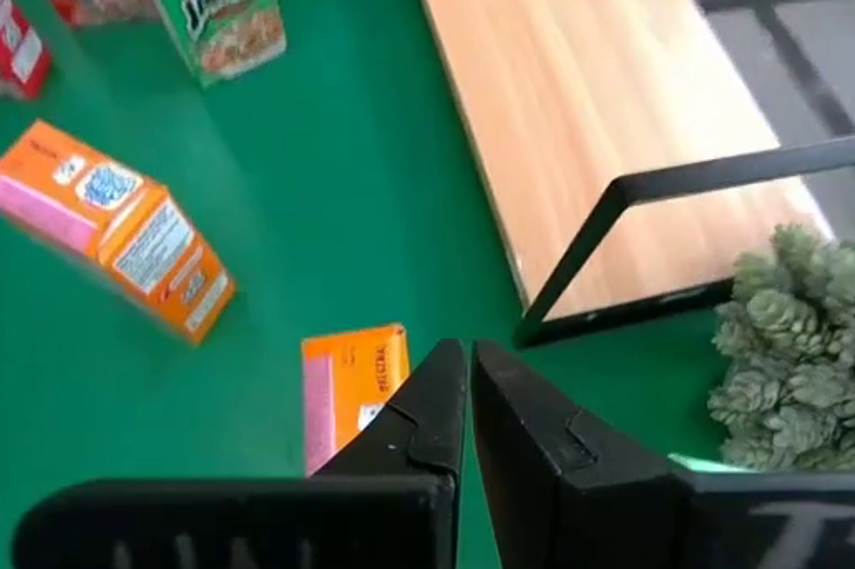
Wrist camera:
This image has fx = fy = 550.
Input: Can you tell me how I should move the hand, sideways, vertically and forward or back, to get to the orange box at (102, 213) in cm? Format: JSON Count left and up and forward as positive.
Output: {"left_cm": 14.1, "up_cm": 0.3, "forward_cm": 11.8}
